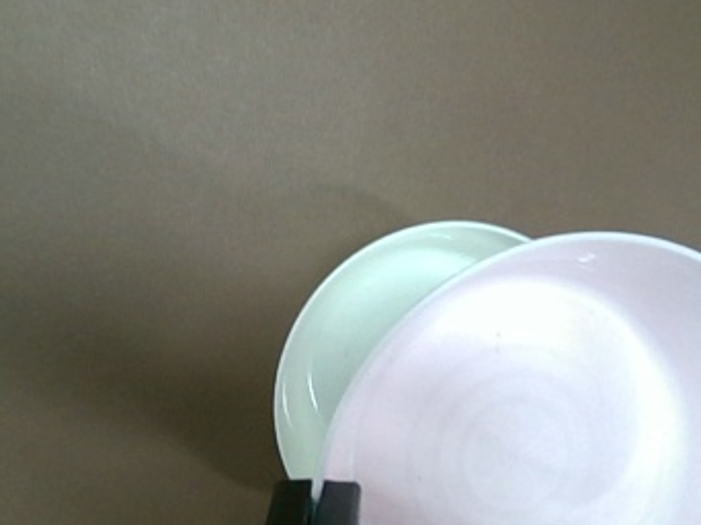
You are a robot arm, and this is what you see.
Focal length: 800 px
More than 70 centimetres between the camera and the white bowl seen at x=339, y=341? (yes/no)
No.
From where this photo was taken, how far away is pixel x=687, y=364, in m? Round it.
I'd estimate 0.19 metres.
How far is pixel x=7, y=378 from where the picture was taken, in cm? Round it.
I'd say 28 centimetres.
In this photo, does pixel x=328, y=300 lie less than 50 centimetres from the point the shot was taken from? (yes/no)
Yes.
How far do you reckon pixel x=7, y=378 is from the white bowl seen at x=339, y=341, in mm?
My estimate is 118 millimetres.
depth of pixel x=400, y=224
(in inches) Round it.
It's roughly 12 inches from the lens.
